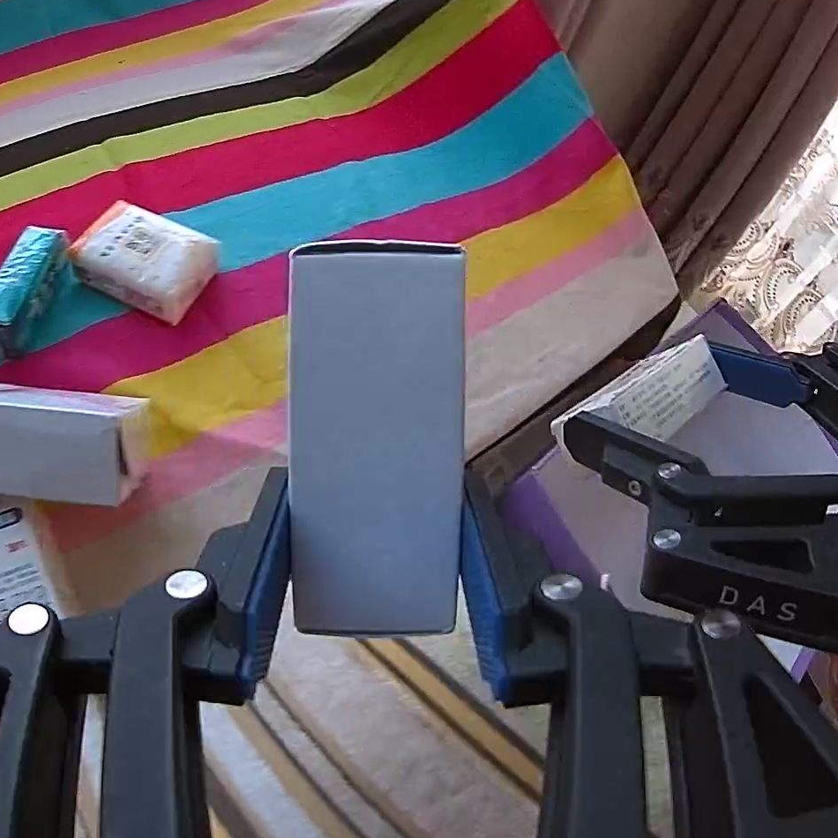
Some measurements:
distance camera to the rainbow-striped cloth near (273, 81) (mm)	456
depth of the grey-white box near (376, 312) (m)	0.11
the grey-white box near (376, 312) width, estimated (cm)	3
